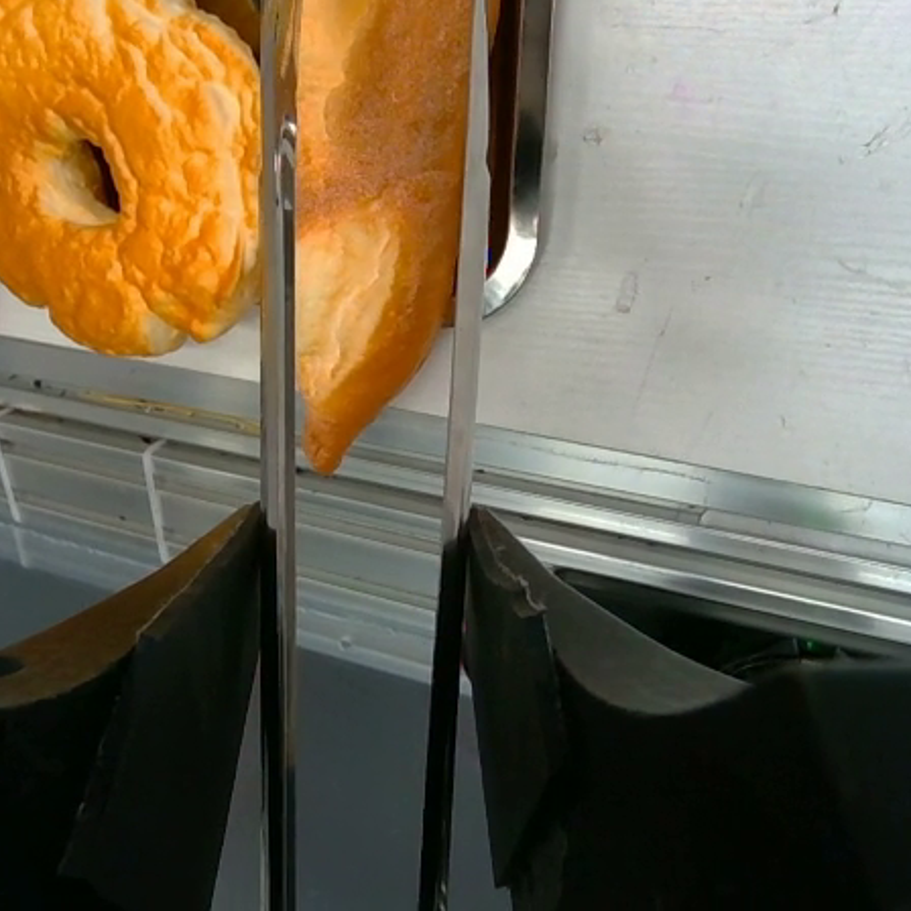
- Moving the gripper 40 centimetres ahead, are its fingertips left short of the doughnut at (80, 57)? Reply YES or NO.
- NO.
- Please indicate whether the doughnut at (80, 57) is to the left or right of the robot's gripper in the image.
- Left.
